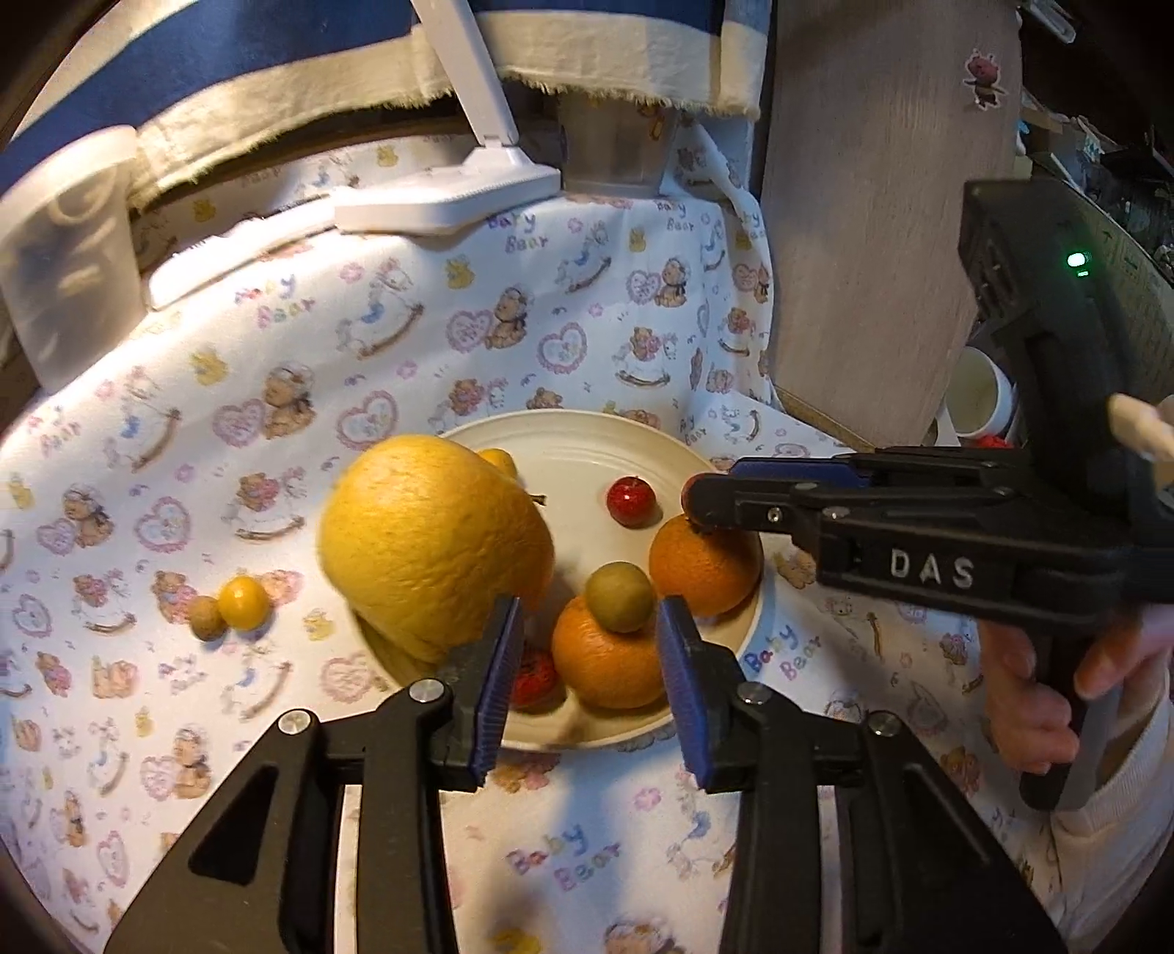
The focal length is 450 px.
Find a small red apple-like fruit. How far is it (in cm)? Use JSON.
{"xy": [630, 501], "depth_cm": 22.9}
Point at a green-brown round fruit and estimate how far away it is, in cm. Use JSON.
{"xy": [621, 596], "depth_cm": 13.9}
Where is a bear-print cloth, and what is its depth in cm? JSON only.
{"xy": [439, 344], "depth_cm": 22.4}
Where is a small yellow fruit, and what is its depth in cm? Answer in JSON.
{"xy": [245, 601], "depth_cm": 17.0}
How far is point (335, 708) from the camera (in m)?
0.159
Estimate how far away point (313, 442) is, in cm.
20.2
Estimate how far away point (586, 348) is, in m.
0.290
